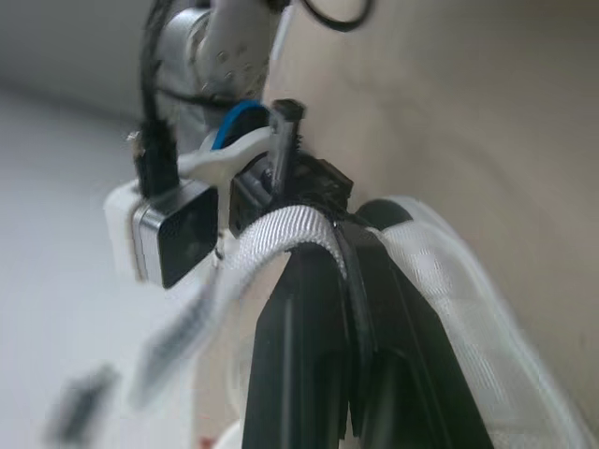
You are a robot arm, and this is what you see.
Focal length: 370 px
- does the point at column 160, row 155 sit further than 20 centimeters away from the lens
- nope
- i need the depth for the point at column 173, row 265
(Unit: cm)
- about 17.1 centimeters
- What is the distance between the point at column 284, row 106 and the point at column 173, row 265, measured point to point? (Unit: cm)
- about 8.8 centimeters
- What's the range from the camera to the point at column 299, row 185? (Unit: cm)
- about 18.3 centimeters
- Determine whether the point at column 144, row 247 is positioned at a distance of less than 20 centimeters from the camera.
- yep
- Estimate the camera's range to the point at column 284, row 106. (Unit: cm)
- about 16.5 centimeters
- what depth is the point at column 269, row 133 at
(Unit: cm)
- about 20.5 centimeters
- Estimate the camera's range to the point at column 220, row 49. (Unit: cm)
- about 21.5 centimeters
